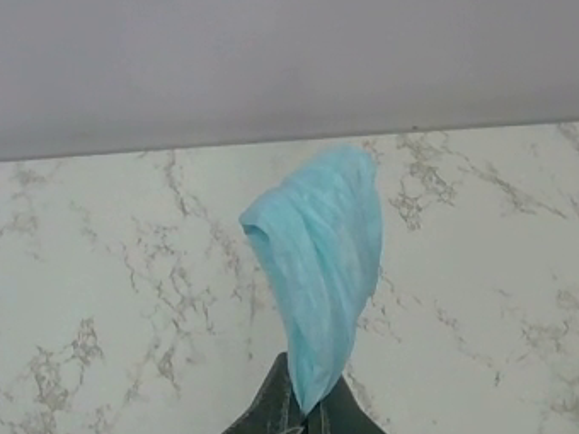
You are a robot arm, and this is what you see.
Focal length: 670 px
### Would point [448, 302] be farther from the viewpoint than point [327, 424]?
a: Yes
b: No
a

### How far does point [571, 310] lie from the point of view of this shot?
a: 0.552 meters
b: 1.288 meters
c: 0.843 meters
a

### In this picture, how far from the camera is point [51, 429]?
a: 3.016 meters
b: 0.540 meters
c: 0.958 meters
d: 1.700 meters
b

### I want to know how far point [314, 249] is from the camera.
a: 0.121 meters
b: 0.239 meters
a

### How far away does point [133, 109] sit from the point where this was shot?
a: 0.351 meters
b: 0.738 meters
b

